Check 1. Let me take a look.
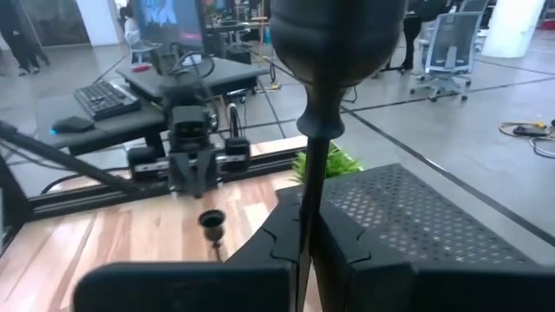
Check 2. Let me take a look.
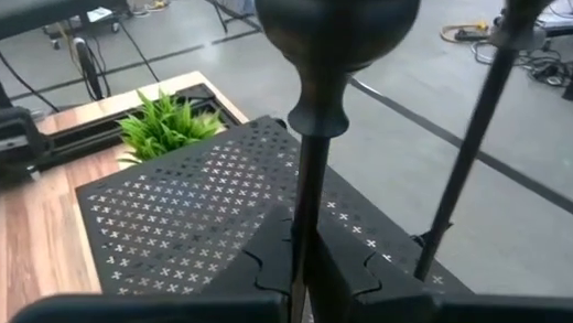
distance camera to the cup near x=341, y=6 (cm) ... 7
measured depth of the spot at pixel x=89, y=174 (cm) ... 54
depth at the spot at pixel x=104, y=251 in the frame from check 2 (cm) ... 27
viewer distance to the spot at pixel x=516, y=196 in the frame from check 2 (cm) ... 164
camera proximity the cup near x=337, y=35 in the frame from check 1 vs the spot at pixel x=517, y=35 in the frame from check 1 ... cup near x=337, y=35 in the frame from check 1
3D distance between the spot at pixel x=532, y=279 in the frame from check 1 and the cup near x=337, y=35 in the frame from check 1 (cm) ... 6
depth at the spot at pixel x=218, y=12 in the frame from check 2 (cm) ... 347
